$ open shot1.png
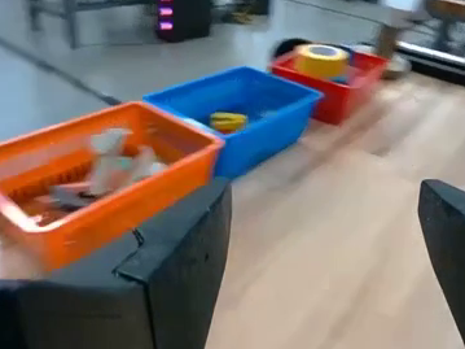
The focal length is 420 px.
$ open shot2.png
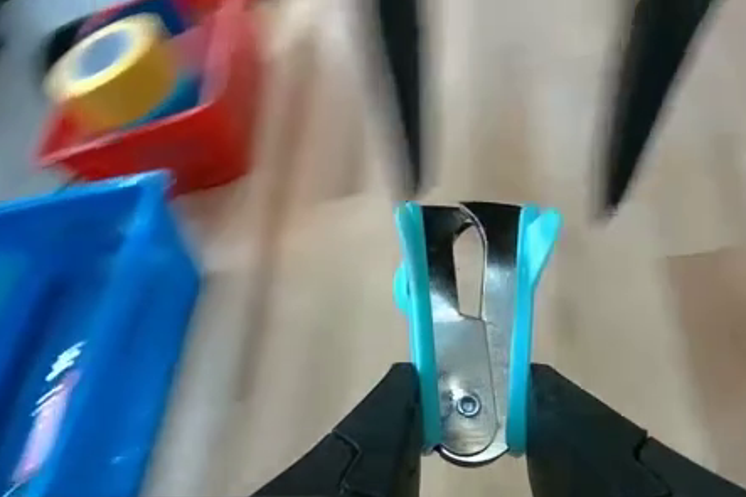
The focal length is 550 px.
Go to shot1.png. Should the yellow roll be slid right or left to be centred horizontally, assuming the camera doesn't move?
left
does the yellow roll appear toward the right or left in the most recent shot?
left
